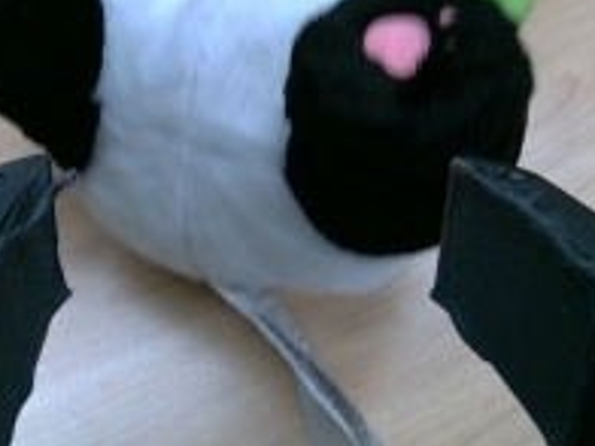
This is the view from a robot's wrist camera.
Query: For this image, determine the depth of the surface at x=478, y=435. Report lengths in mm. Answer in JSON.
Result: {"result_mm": 231}
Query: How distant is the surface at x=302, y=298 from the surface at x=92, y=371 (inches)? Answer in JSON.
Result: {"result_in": 3.1}
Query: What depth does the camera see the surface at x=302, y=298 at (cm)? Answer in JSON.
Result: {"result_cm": 24.0}
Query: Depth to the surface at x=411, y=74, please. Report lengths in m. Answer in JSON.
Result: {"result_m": 0.138}
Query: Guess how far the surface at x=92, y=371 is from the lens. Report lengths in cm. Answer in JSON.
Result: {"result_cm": 21.9}
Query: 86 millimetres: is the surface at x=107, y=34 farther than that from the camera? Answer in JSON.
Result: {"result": true}
